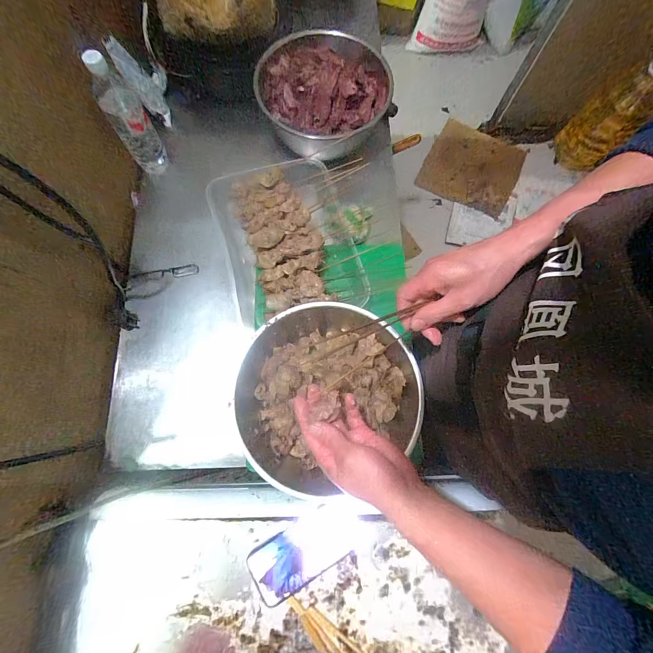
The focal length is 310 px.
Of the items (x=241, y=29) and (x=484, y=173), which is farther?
(x=484, y=173)

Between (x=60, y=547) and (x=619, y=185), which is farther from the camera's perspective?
(x=60, y=547)

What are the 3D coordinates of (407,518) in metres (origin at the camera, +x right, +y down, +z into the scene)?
(0.083, 0.197, 0.313)

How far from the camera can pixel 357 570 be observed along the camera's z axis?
1.537 feet

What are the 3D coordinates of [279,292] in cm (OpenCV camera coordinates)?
(-9.3, -6.7, 59.8)

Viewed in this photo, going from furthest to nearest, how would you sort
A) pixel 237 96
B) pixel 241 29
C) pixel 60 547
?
pixel 237 96 > pixel 241 29 > pixel 60 547

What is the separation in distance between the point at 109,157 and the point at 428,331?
0.741 meters

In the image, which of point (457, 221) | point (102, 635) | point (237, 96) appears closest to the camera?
point (102, 635)

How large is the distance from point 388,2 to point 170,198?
194.5 cm

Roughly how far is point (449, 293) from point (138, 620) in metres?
0.634

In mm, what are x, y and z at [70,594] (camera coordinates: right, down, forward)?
(-397, 415, 473)

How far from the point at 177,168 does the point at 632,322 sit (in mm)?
899

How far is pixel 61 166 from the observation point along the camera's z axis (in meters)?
0.611

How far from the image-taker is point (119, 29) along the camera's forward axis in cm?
64.3

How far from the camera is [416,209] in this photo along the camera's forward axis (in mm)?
1643

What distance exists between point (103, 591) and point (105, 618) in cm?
3.3

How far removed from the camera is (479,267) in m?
0.325

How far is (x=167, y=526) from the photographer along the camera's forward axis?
18.80 inches

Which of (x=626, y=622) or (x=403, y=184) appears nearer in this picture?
(x=626, y=622)

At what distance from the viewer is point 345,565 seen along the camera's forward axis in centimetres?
46.8

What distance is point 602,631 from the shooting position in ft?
0.858

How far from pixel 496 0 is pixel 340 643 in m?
2.630

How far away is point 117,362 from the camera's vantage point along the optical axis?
0.622 metres
